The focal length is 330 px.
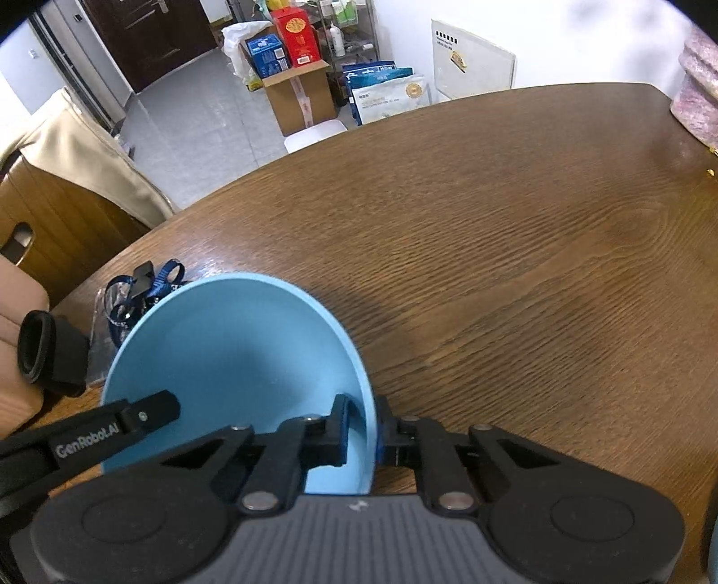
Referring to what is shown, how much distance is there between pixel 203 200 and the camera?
0.283 meters

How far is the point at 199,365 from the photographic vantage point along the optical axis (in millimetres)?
165

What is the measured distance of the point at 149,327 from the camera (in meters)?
0.144

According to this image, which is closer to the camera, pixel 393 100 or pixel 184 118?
pixel 393 100

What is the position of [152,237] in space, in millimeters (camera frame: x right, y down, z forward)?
(-207, -86, 278)

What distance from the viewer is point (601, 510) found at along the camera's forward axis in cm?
4.4

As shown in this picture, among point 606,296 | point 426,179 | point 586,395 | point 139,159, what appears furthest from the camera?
point 139,159

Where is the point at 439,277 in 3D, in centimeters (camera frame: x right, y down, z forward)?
(5.1, -3.0, 21.1)

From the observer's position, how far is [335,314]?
0.695 feet

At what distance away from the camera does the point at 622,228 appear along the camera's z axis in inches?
8.02

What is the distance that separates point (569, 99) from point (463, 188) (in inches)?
9.75

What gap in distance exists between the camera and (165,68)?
2564 mm

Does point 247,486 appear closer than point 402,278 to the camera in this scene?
Yes

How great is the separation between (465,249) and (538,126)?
0.191 meters

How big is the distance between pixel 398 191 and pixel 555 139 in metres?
0.180

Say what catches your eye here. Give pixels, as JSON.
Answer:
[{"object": "pink patterned container", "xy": [701, 90]}]

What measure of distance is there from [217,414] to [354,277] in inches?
4.81

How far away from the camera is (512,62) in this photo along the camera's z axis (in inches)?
25.20
